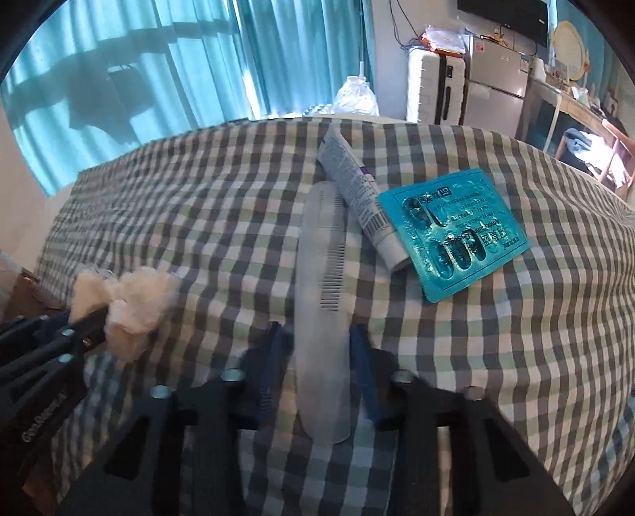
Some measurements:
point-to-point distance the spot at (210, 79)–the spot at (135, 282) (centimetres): 162.6
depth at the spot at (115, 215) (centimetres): 19.2
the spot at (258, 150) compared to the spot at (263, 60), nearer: spot at (258, 150)
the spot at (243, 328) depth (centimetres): 12.4
